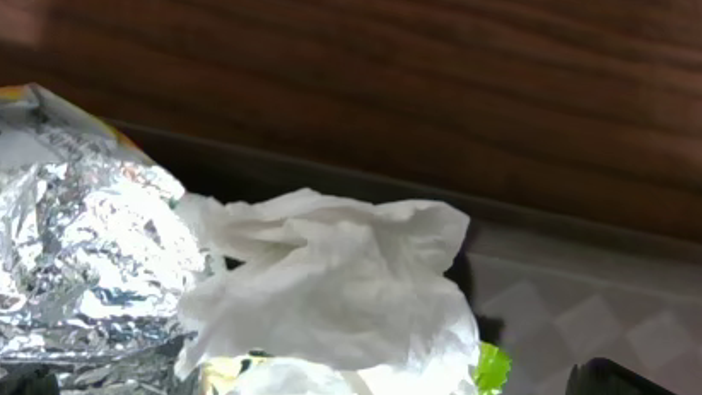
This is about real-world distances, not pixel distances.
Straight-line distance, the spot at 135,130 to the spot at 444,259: 74 millimeters.
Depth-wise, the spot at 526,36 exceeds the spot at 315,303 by 30 millimeters.
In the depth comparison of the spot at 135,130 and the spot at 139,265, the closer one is the spot at 139,265.
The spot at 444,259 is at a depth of 108 millimeters.
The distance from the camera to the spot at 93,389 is 107 millimeters.
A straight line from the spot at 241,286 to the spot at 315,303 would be 13 millimeters long.
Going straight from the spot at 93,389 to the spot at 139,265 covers 30 millimeters.
